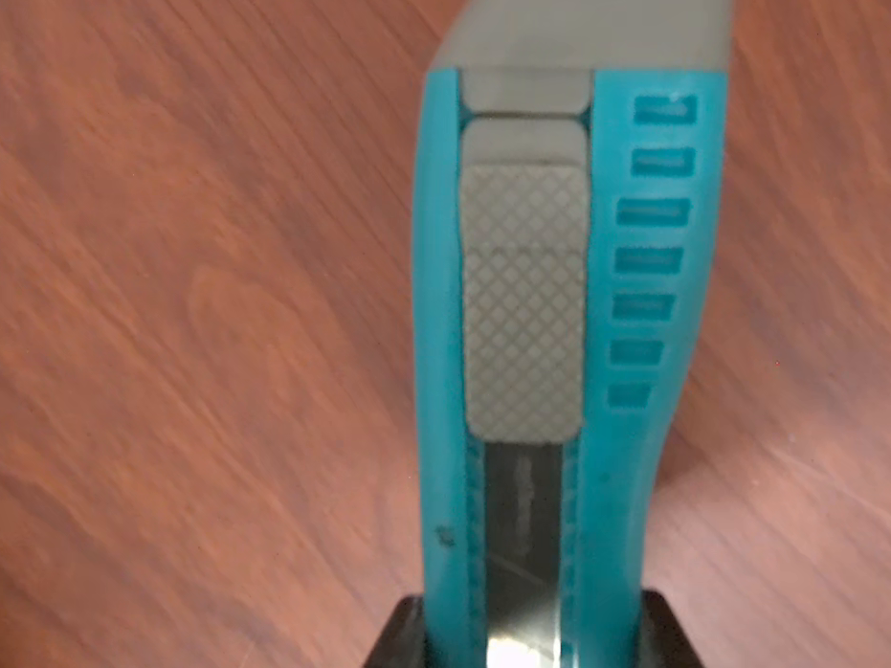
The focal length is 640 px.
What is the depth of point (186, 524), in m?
0.126
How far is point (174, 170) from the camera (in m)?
0.114
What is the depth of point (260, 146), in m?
0.111
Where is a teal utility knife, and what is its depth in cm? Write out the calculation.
Position in the image: (575, 81)
Endpoints: (416, 345), (687, 364)
Apparent size = sqrt((687 - 416)^2 + (364 - 345)^2) = 272 px
Actual size ≈ 3.1 cm
Depth = focal length * actual size / apparent size = 640 * 3.1 / 272 = 7.3 cm
